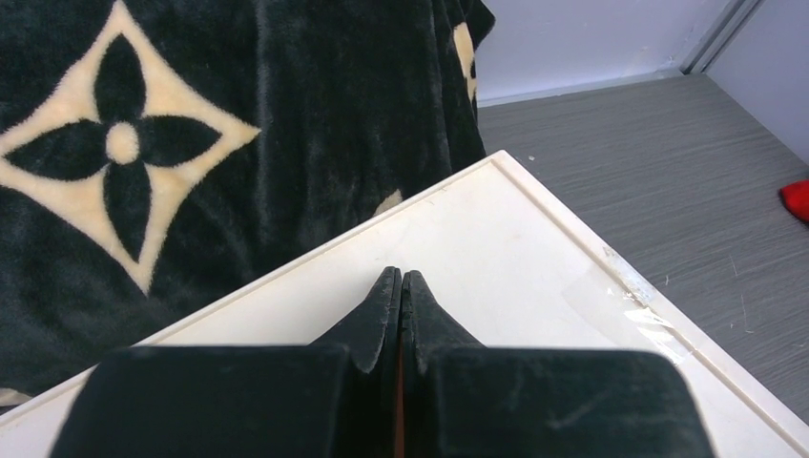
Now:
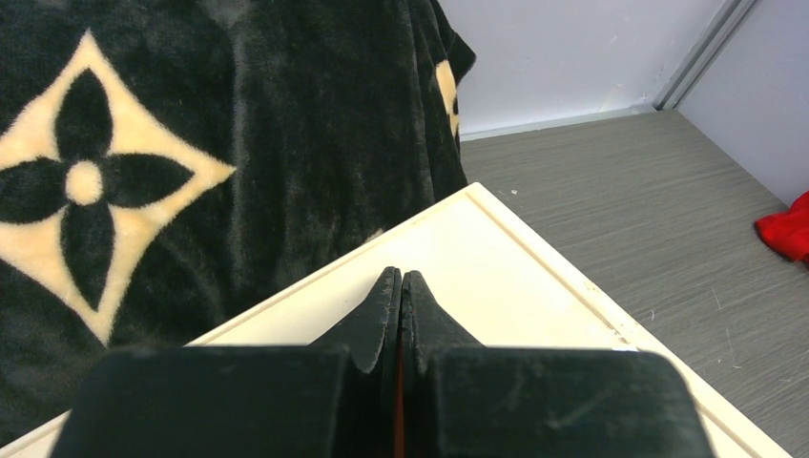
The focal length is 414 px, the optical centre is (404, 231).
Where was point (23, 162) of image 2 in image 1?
[67, 124]
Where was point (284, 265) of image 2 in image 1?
[307, 224]
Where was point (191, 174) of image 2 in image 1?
[219, 135]
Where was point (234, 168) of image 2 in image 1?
[258, 129]
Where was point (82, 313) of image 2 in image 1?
[125, 264]
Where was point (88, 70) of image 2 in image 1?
[121, 35]
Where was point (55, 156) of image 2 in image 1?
[96, 118]
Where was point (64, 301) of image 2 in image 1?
[109, 252]
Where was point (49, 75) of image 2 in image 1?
[86, 41]
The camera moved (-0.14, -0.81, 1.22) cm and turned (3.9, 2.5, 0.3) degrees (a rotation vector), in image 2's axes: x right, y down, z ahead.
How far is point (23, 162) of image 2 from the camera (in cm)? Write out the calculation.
In image 1: (67, 124)
Lens distortion: small
With the camera's turn undone = (67, 124) rotated by (-3.9, -2.5, -0.3) degrees = (41, 152)
Disparity in x = 41 - 23 = 18 px
Pixels from centre = 41 - 404 = -363 px
Depth = (focal length · move right - pixels from centre · move ahead) / disparity = (414 · (-0.14) - (-363) · 1.22) / 18 = (-57.96 - (-442.86)) / 18 = 384.9 / 18 = 21.4 cm
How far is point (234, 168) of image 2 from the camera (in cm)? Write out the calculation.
In image 1: (258, 129)
Lens distortion: small
With the camera's turn undone = (258, 129) rotated by (-3.9, -2.5, -0.3) degrees = (239, 158)
Disparity in y = 158 - 168 = -10 px
Pixels from centre = 158 - 231 = -73 px
Depth = (focal length · move down - pixels from centre · move ahead) / disparity = (414 · (-0.81) - (-73) · 1.22) / (-10) = (-335.34 - (-89.06)) / (-10) = -246.28 / (-10) = 24.6 cm
